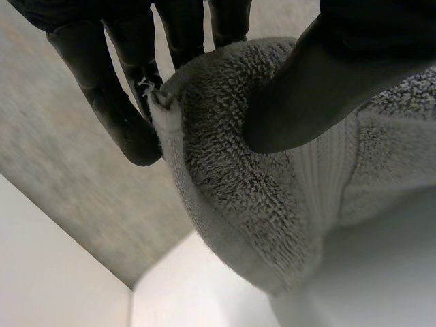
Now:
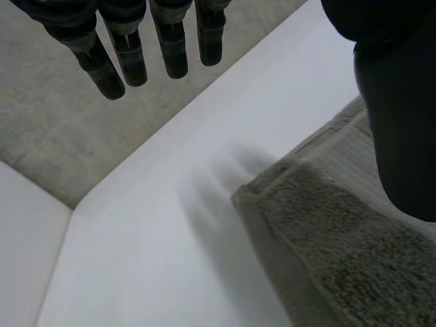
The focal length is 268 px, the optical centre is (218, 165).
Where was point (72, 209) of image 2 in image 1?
[131, 289]
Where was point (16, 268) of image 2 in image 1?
out of view
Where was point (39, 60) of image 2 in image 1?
[122, 177]
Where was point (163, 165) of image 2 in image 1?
[215, 260]
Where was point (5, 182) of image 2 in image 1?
[90, 268]
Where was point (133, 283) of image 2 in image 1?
out of view
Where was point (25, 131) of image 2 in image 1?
[104, 227]
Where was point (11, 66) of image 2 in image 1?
[104, 181]
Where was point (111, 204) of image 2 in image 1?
[172, 289]
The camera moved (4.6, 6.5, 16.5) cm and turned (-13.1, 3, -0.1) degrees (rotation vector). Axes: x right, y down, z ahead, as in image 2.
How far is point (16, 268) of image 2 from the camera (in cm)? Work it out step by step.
Match in image 1: out of view, so can't triangulate
Depth ≈ 36.0 cm
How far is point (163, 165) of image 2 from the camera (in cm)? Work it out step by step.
Match in image 1: (215, 260)
Lens distortion: small
With the camera's turn undone = (215, 260) rotated by (13.1, -3, 0.1) degrees = (201, 195)
Disparity in x = 201 - 163 = 38 px
Pixels from centre = 201 - 218 = -17 px
Depth = (focal length * move right - pixels from centre * move ahead) / disparity = (268 * 4.6 - (-17) * 16.5) / 38 = (1232.8 - (-280.5)) / 38 = 1513.3 / 38 = 39.8 cm
